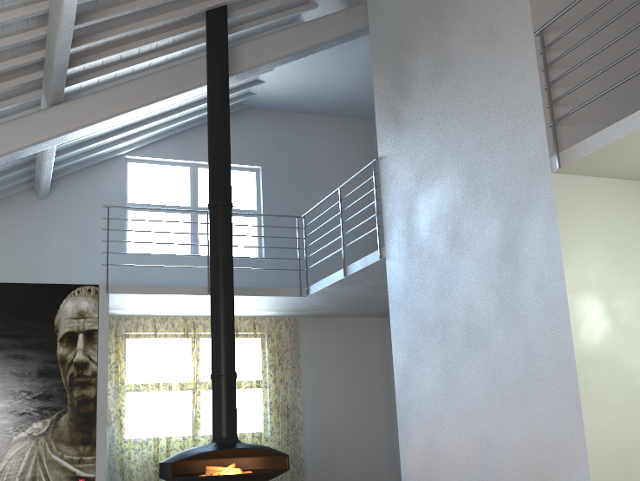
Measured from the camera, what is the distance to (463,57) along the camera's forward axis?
6.47 metres

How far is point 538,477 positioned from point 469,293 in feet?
5.03

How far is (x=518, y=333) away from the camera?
5610 millimetres

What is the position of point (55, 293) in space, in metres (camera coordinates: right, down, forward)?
(-2.99, 0.59, 8.67)

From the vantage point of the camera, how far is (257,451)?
7.24 meters

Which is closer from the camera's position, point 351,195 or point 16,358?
point 16,358

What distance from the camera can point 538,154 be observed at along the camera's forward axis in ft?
17.9

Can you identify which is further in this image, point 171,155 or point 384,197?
point 171,155

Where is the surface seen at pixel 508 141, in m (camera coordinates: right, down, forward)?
(1.42, -0.75, 5.82)

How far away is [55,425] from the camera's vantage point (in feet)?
27.4

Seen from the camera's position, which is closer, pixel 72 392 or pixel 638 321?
pixel 638 321

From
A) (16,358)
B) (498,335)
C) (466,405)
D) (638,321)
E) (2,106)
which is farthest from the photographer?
(16,358)

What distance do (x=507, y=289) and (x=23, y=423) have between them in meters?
5.45

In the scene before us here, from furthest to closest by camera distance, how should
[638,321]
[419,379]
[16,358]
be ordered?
[16,358] → [419,379] → [638,321]

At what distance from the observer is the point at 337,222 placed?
12.1 meters

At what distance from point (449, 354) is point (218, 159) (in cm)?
289

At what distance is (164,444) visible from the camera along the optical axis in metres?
14.9

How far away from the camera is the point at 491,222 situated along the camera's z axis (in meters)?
5.99

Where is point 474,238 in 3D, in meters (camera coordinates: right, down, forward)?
(1.25, -0.02, 6.20)

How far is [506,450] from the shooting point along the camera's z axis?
18.7ft

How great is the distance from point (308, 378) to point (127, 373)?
557 cm

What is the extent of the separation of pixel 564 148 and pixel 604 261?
33.1 inches

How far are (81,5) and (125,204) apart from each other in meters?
4.78
